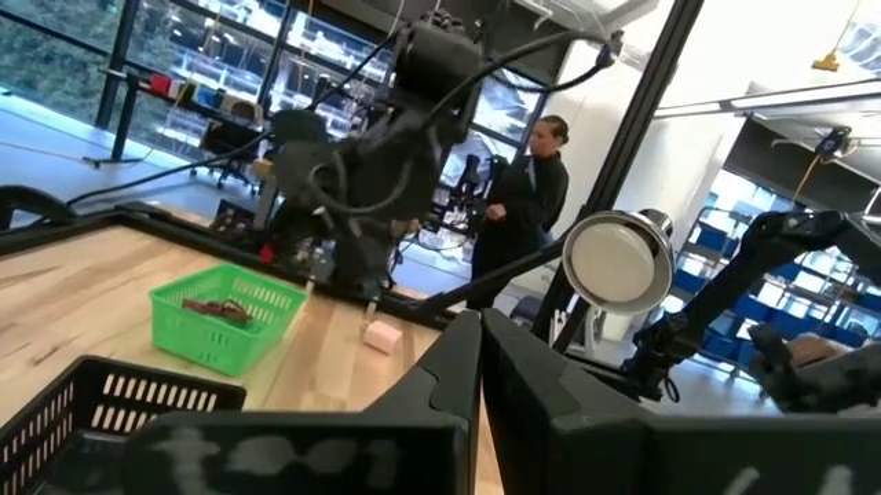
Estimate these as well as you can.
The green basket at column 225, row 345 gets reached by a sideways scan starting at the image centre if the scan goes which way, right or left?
left
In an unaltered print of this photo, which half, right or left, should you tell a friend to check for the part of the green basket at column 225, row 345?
left
